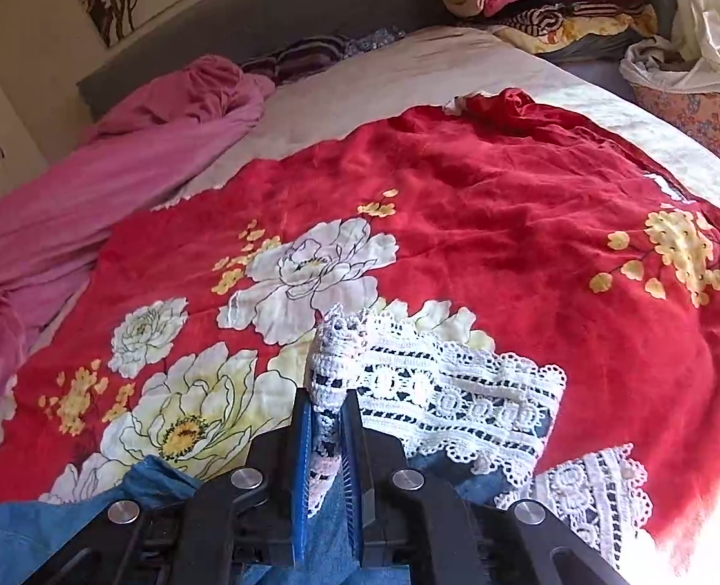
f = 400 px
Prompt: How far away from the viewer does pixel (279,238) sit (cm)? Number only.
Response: 43.5

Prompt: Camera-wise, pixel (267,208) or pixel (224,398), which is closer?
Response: pixel (224,398)

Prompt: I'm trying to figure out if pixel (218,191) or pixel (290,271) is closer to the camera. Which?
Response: pixel (290,271)

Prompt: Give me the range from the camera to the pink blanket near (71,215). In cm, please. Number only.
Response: 62.9

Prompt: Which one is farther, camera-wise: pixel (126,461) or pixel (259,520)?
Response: pixel (126,461)

